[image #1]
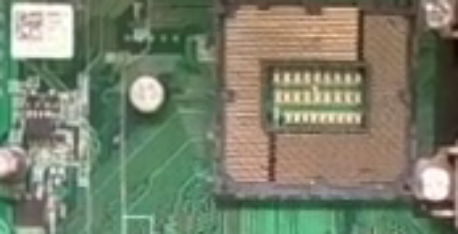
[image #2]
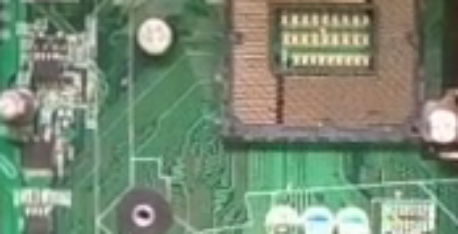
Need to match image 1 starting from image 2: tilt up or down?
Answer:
Up.
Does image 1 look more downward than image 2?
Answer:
No.
